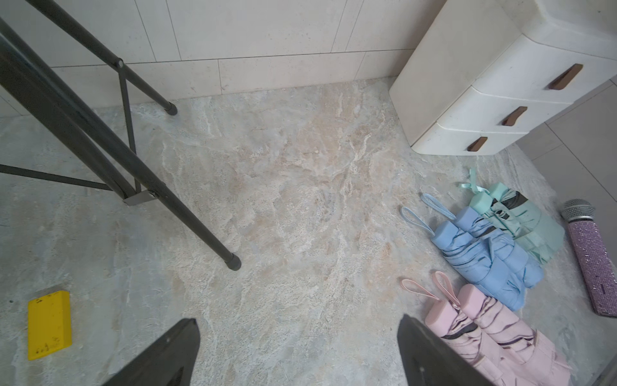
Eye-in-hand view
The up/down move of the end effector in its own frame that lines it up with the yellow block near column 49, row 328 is 0.136 m down.
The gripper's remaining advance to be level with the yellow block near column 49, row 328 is 0.092 m.
